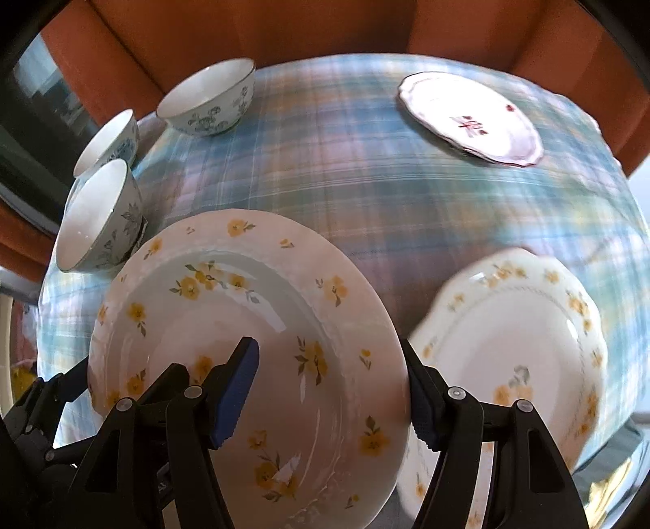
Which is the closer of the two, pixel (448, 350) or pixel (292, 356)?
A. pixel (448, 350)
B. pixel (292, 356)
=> B.
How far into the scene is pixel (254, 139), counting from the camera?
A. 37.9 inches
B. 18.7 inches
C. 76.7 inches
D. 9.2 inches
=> D.
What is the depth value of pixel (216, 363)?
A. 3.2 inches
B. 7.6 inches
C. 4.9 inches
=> C.
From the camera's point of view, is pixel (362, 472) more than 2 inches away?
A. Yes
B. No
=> A.
